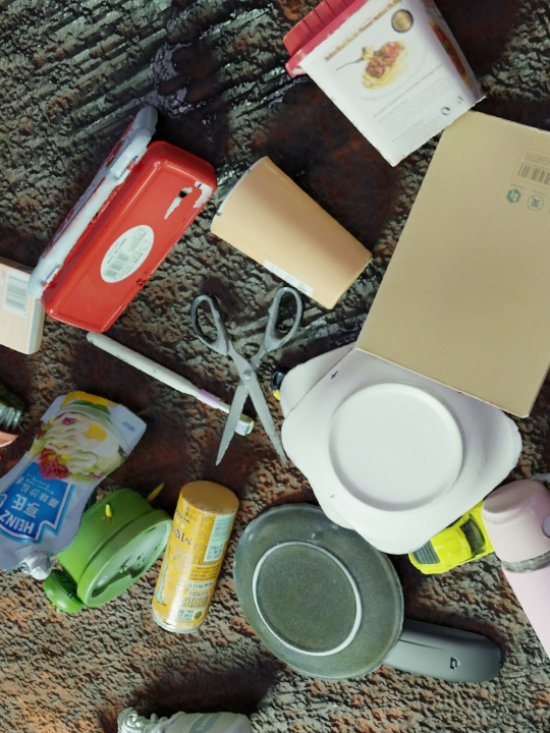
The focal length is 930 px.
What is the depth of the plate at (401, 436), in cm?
76.9
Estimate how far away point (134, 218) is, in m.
0.808
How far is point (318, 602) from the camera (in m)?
0.870
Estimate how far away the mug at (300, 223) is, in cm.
78.3
